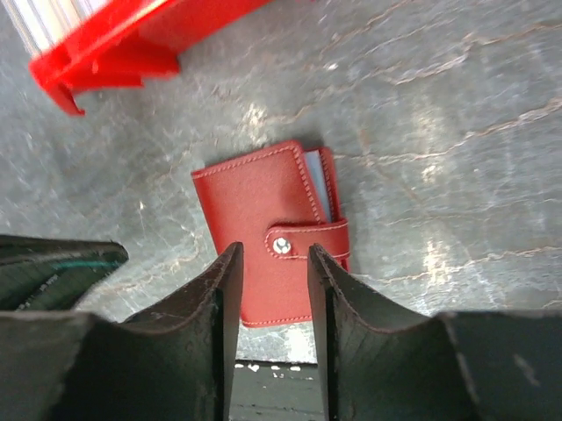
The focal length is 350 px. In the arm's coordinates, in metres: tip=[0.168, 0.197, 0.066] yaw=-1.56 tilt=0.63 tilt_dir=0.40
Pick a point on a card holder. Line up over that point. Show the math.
Card holder: pixel (264, 237)
Spot straight below the gripper: (293, 224)
Gap right in the image ≈ -0.017 m
Gap up in the image ≈ -0.010 m
Image right, in the arm's axes = (cos(yaw), sin(yaw)) = (cos(-1.56), sin(-1.56)) = (0.011, -1.000)
Image up, in the arm's axes = (-sin(yaw), cos(yaw)) = (1.000, 0.011)
Move = gap right × image right + gap up × image up = -0.017 × (0.011, -1.000) + (-0.010) × (1.000, 0.011) = (-0.010, 0.017) m
New position = tip + move = (0.168, 0.197) + (-0.010, 0.017) = (0.158, 0.214) m
Distance to move = √((-0.010)² + 0.017²) = 0.01972 m
Lined up before moving (within 0.02 m)? 0.01972 < 0.02, so yes
